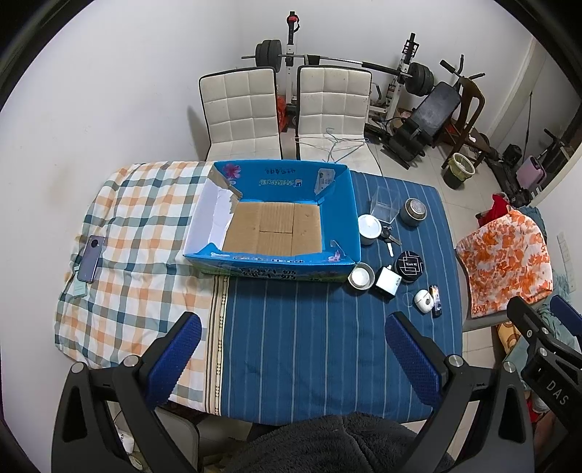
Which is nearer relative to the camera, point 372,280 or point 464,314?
point 372,280

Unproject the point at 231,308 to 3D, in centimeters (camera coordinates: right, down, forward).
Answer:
(-13.2, 13.2, 45.7)

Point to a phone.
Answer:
(91,259)

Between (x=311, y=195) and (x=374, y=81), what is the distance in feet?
6.34

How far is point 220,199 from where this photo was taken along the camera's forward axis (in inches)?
20.70

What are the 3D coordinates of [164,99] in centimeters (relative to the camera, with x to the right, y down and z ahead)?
(-61.7, -70.6, 75.9)

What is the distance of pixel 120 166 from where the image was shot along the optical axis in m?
0.63

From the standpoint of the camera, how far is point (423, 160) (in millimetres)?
1715

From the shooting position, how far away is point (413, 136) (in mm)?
1432

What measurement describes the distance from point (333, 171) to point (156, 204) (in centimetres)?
51.1

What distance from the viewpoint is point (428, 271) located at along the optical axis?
49.8 centimetres

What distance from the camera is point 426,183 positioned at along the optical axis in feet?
5.20

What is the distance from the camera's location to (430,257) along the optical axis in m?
0.52

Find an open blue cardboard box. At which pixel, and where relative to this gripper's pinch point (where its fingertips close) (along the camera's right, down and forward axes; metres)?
[342,204], offset (0.108, -0.128, 0.342)

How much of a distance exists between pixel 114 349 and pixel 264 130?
119.8 cm

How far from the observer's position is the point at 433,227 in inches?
21.82

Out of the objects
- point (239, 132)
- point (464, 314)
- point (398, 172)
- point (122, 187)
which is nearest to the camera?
point (122, 187)

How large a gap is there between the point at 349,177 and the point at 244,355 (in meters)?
0.45

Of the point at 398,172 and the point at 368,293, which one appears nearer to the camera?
the point at 368,293
